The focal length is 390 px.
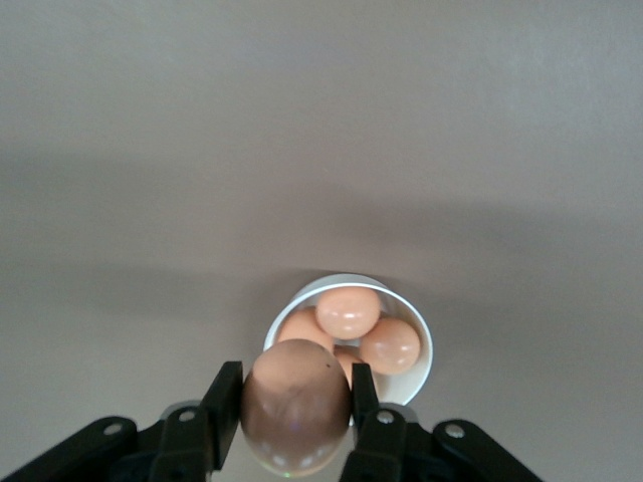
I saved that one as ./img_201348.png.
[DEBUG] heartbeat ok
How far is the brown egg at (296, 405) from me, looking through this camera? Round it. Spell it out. fourteen centimetres
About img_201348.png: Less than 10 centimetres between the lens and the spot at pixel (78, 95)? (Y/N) N
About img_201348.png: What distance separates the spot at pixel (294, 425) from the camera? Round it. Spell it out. thirteen centimetres
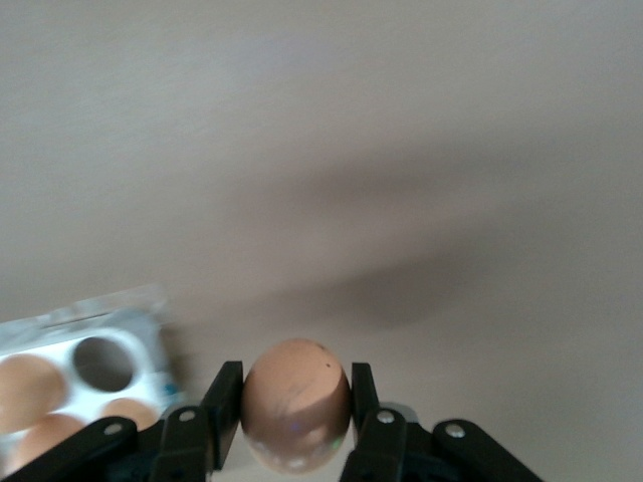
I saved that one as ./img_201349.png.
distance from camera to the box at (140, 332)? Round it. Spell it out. twenty-four centimetres
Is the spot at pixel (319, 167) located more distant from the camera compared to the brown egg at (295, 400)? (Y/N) Y
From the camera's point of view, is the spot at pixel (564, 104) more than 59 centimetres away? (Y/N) N
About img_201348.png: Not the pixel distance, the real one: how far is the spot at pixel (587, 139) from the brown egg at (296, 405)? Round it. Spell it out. twenty-seven centimetres
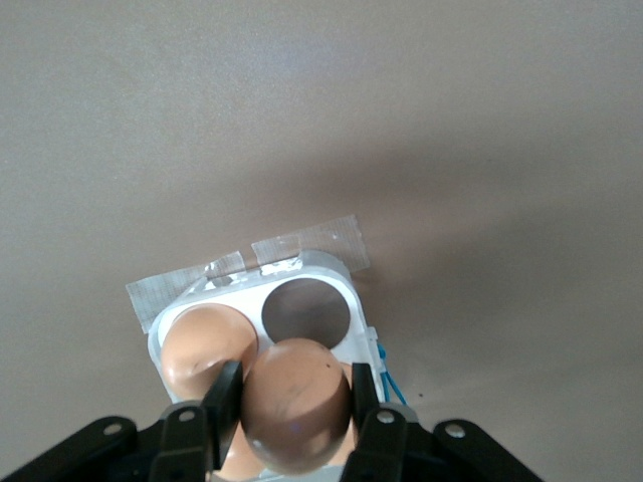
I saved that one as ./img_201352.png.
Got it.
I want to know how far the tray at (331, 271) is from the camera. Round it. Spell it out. eighteen centimetres
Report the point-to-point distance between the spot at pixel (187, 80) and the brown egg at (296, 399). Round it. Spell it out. fifteen centimetres
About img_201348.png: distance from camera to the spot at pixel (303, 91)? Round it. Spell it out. twenty-six centimetres
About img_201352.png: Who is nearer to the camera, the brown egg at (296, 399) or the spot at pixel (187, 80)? the brown egg at (296, 399)
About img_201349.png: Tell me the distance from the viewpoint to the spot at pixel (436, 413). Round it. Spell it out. thirty centimetres
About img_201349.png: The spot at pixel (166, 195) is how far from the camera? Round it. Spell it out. twenty-four centimetres
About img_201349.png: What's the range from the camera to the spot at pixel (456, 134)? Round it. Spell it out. twenty-four centimetres
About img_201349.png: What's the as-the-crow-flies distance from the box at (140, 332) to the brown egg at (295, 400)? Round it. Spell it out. fifteen centimetres
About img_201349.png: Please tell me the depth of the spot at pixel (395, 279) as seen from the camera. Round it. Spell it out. twenty-six centimetres
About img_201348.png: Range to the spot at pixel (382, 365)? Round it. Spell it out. twenty-seven centimetres
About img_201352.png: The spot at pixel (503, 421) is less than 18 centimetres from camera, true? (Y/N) N
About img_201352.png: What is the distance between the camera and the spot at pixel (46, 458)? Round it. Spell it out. ten centimetres
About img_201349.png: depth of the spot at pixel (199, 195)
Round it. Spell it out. twenty-four centimetres
